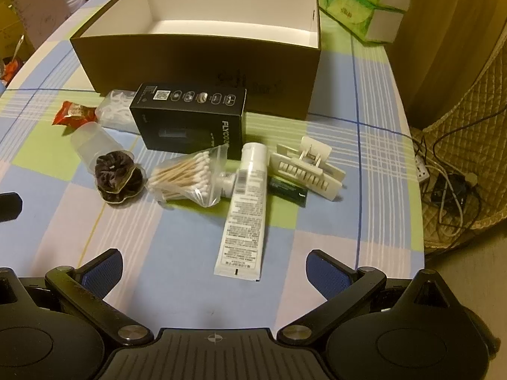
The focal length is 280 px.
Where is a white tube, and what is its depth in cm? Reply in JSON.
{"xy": [241, 249], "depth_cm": 27.1}
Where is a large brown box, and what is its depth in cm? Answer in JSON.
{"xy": [234, 29], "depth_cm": 48.2}
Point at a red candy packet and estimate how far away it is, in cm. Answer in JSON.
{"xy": [72, 115], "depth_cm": 37.1}
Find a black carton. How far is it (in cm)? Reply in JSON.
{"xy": [182, 118], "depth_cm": 29.4}
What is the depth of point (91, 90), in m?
0.440
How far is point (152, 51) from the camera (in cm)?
31.8
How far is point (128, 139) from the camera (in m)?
0.374
